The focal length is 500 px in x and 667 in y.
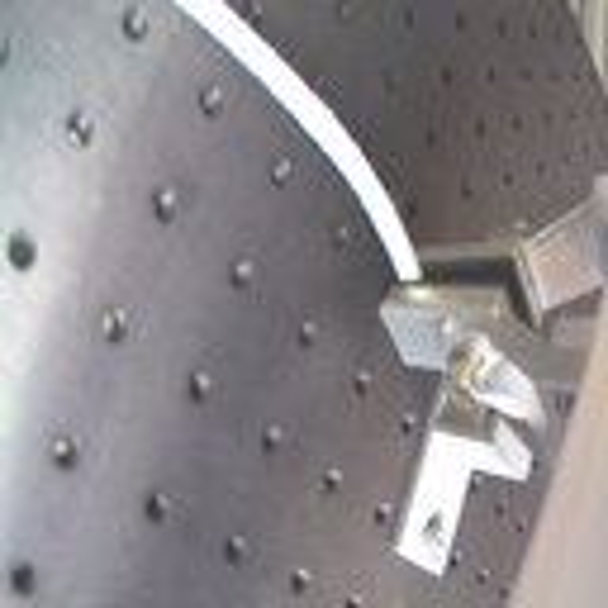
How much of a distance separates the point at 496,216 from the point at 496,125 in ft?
0.102

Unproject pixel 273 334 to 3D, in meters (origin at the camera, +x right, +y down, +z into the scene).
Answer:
(-0.007, 0.006, 0.134)

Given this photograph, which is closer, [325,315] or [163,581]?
[163,581]

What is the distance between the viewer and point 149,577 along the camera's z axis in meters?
0.112

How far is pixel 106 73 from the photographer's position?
10.7 centimetres

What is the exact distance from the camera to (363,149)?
15.8 centimetres

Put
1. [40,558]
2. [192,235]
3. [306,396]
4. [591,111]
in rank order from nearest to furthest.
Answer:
[40,558] → [192,235] → [306,396] → [591,111]

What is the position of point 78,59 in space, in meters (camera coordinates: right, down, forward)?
(-0.051, -0.042, 0.103)

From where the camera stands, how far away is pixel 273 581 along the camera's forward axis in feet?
0.437

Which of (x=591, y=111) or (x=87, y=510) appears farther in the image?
(x=591, y=111)

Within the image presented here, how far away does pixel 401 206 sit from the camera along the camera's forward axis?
0.542ft

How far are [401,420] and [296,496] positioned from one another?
4.5cm

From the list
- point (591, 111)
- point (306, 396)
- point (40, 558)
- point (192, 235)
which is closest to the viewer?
point (40, 558)

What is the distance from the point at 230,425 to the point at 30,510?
5.2 centimetres

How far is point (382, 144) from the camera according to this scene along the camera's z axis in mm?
160

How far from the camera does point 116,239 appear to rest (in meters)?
0.109

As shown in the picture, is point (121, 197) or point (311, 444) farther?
point (311, 444)

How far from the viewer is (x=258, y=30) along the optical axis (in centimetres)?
13.2

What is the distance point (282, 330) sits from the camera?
136 millimetres

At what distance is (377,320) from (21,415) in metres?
0.106

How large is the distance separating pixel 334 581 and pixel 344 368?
5.1cm

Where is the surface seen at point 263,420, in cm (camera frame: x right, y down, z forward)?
(-1.0, 2.4, 13.2)

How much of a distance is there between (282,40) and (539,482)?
0.198 meters
